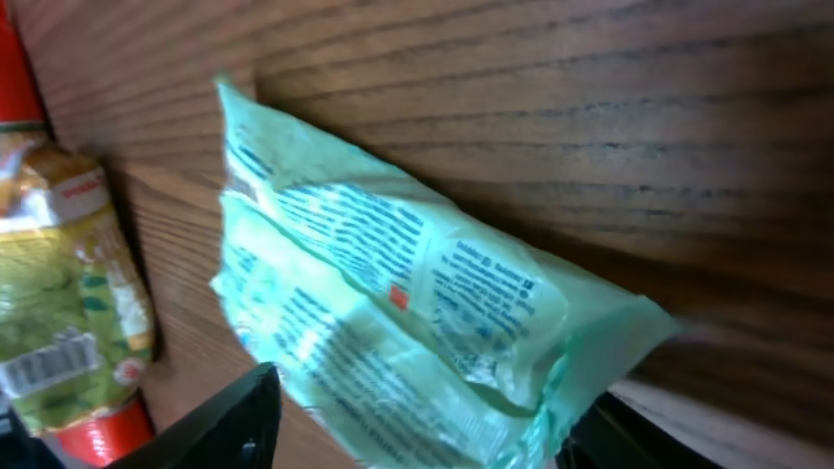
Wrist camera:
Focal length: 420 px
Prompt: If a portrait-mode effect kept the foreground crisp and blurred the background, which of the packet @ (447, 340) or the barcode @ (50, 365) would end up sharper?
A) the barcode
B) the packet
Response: B)

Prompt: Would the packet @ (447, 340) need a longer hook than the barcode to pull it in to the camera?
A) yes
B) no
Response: B)

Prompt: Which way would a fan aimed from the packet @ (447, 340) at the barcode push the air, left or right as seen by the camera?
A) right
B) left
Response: B)

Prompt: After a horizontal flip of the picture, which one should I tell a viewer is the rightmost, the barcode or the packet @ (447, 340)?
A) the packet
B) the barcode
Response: B)

